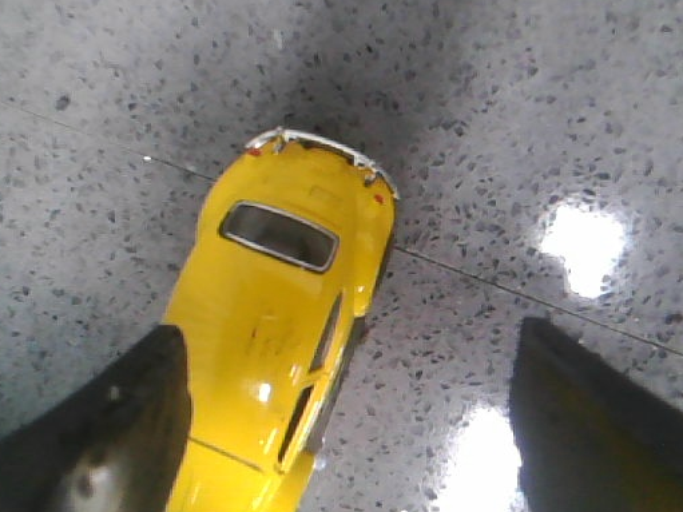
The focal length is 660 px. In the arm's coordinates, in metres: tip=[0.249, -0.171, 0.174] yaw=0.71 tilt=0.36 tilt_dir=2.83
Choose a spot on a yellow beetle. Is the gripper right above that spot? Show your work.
Yellow beetle: at (282, 270)
Going straight down, the gripper lands at: (377, 332)
Offset right in the picture ≈ -0.017 m
Offset up in the picture ≈ 0.020 m
Picture right, in the arm's axes = (cos(yaw), sin(yaw)) = (cos(0.71), sin(0.71)) = (0.758, 0.652)
Picture up, in the arm's axes = (-sin(yaw), cos(yaw)) = (-0.652, 0.758)
Move = offset right · picture right + offset up · picture up = -0.017 · (0.758, 0.652) + 0.020 · (-0.652, 0.758) = (-0.026, 0.004) m
Target = tip + move = (0.249, -0.171) + (-0.026, 0.004) = (0.223, -0.167) m
Distance to move = √((-0.026)² + 0.004²) = 0.026 m
Lined up (within 0.02 m)? 0.026 ≥ 0.02, so no
